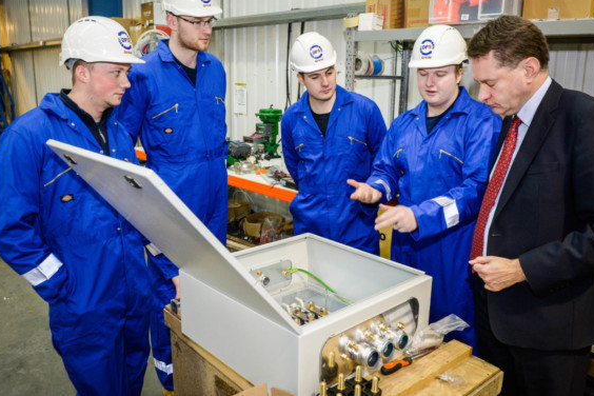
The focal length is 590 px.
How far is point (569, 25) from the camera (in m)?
2.057
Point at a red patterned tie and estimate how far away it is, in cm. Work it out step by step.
Position in the image: (494, 187)
Edge pixels: (471, 259), (517, 117)
Apparent size = sqrt((517 - 471)**2 + (259 - 117)**2) = 149 px
Actual size ~ 40.0 cm
Distance from the camera = focal length * actual size / apparent size = 590 * 40.0 / 149 = 158.4 cm
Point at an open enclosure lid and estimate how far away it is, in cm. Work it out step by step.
Position in the image: (171, 226)
Edge pixels: (48, 140), (299, 332)
Apparent size = sqrt((299 - 48)**2 + (332 - 140)**2) = 316 px
Actual size ~ 65.2 cm
Distance from the camera = focal length * actual size / apparent size = 590 * 65.2 / 316 = 121.7 cm
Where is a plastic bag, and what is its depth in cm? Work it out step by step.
Position in the image: (435, 334)
Edge pixels: (408, 352), (460, 318)
Apparent size = sqrt((460 - 408)**2 + (352 - 318)**2) = 62 px
Actual size ~ 14.8 cm
Distance from the camera = focal length * actual size / apparent size = 590 * 14.8 / 62 = 140.8 cm
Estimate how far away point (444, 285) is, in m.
2.000
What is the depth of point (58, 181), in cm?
177.4
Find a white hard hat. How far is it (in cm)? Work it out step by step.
Position in the image: (97, 42)
Edge pixels: (62, 39), (134, 47)
Apparent size = sqrt((134 - 62)**2 + (47 - 39)**2) = 72 px
Actual size ~ 22.1 cm
Distance from the camera = focal length * actual size / apparent size = 590 * 22.1 / 72 = 181.1 cm
